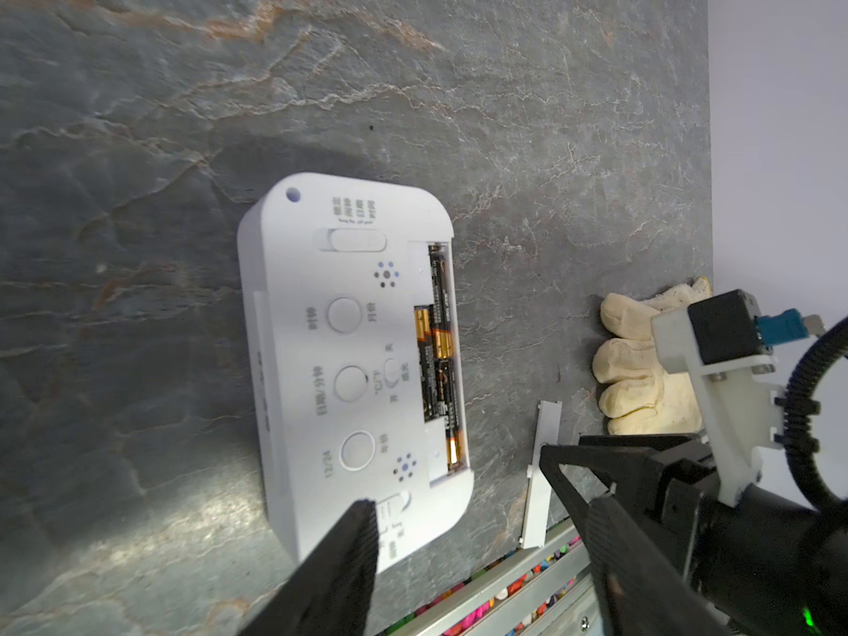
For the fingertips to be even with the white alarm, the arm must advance 6.0 centimetres.
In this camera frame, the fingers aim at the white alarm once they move up.
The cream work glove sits 35.3 centimetres from the camera.
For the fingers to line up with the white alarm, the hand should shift 4.5 centimetres left.
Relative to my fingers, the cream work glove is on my right.
